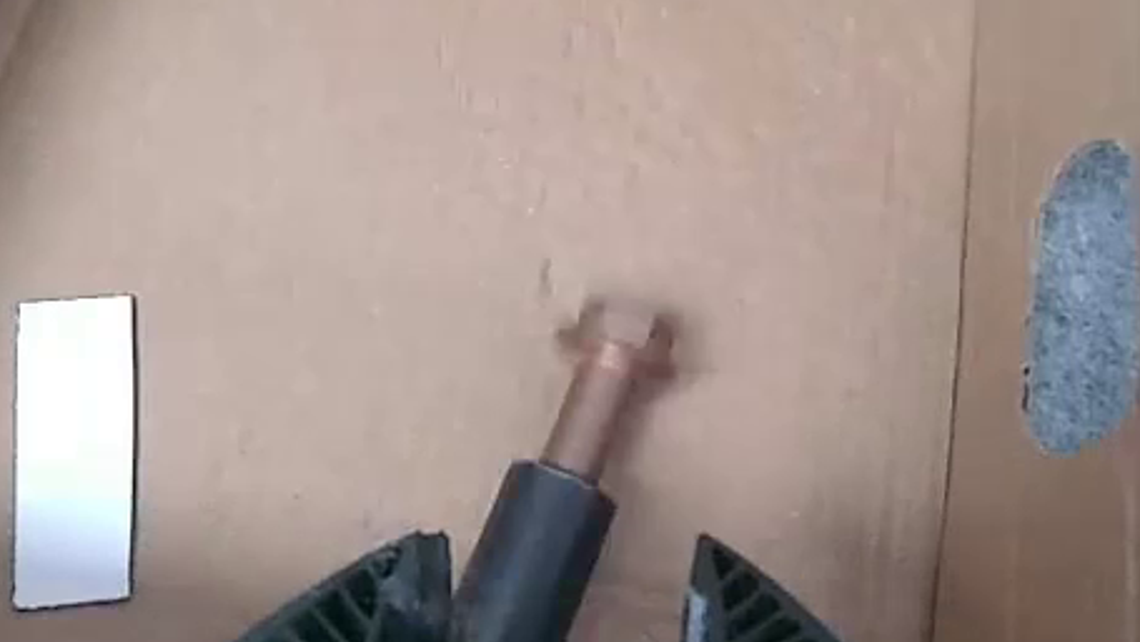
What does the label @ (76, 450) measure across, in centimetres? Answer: Somewhere near 1.9 centimetres.
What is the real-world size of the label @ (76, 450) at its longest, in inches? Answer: I make the label @ (76, 450) about 2.0 inches.
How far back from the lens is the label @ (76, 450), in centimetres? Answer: Maybe 18.0 centimetres.
